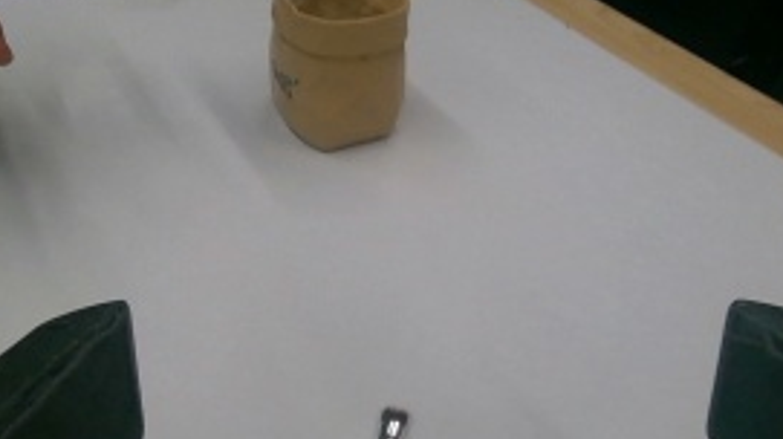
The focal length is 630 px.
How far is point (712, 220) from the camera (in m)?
0.335
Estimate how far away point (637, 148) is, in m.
0.378
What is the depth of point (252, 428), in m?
0.234
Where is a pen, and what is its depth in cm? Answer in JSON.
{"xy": [394, 417], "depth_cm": 24.0}
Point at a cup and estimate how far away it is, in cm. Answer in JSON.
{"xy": [339, 27], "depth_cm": 30.2}
